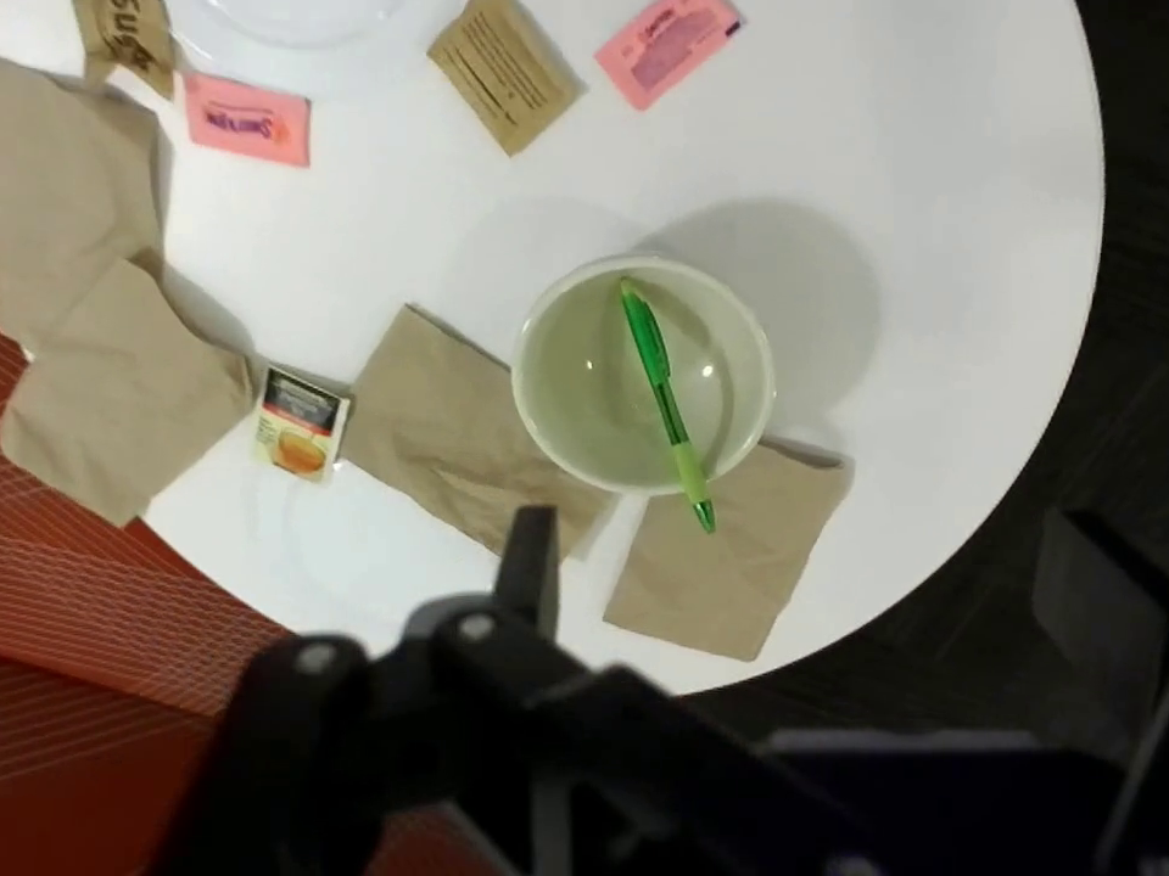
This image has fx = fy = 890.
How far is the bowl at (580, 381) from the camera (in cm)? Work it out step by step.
Physical size: about 13.2 cm
Edge pixels: (520, 335), (769, 418)
Size in the image = sqrt((769 - 520)^2 + (418 - 335)^2) = 262 px
Distance from the camera = focal length * physical size / size in the image = 890 * 13.2 / 262 = 44.8 cm
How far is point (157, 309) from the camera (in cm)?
50.4
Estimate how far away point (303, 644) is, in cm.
10.7
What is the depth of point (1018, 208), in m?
0.452
